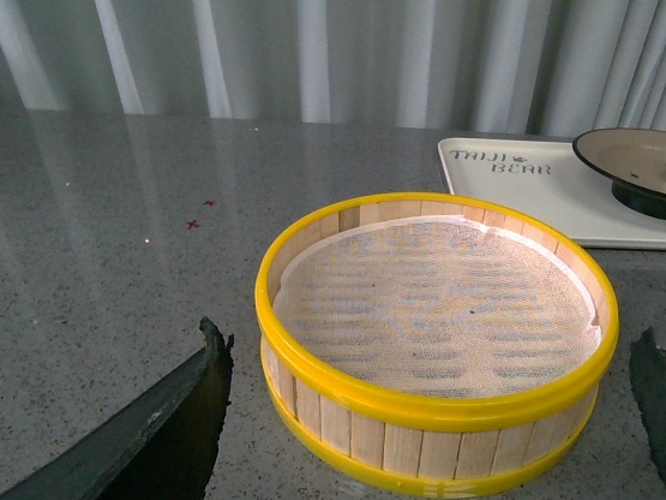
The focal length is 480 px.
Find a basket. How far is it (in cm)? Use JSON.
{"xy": [433, 444], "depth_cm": 21.7}
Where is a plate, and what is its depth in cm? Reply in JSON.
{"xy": [636, 158], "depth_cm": 58.3}
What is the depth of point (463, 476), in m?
0.23
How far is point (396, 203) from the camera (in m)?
0.39
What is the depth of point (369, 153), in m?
0.65
